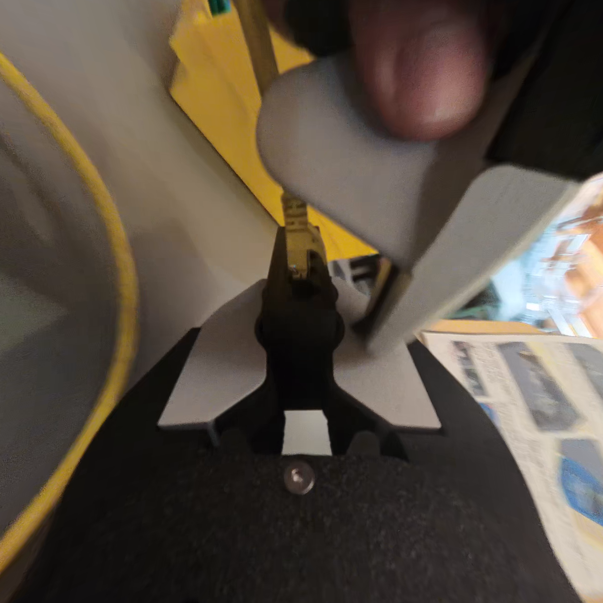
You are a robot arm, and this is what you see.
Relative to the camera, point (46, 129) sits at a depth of 0.109 meters.
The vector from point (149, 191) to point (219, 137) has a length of 0.096 meters.
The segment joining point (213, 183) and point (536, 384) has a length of 0.482 meters.
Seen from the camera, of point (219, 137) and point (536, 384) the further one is point (536, 384).
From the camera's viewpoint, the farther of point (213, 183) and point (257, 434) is point (213, 183).
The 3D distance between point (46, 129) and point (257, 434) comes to 0.157 meters.
